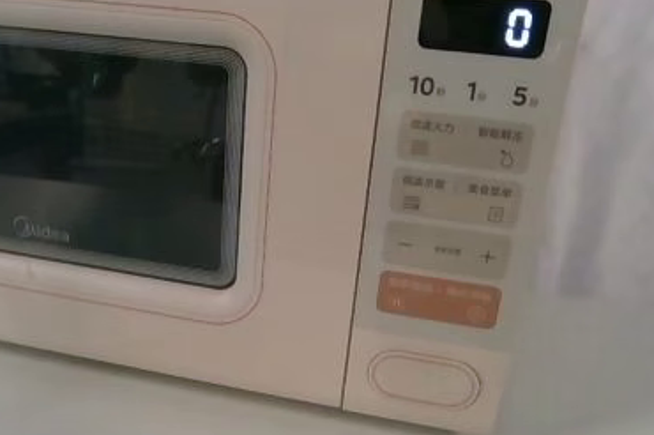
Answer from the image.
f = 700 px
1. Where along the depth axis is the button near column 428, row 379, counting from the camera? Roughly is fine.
0.36m
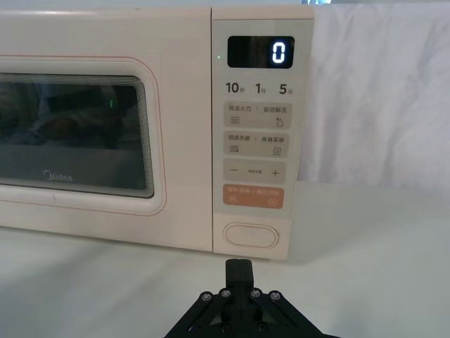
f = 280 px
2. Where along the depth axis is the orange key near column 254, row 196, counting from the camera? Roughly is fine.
0.27m
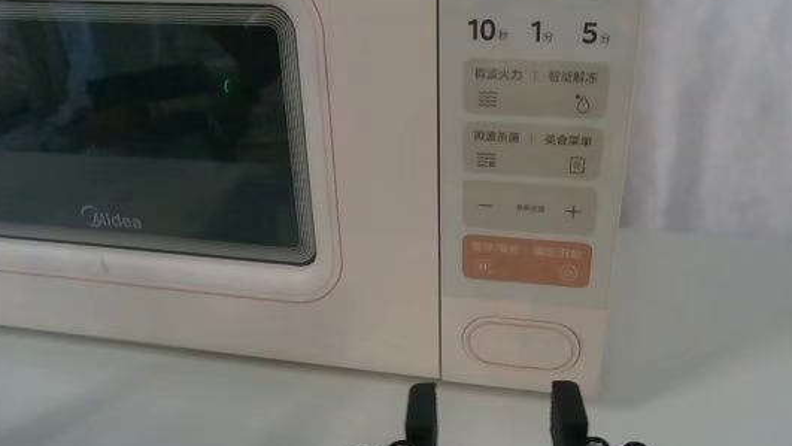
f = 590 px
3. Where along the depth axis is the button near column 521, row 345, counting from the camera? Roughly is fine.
0.29m
